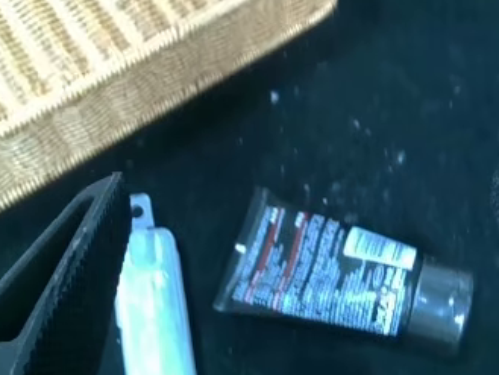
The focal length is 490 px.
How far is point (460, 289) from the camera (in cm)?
24.0
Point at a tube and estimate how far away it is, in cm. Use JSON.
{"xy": [322, 274], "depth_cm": 26.0}
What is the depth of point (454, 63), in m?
0.341
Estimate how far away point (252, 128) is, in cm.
31.4
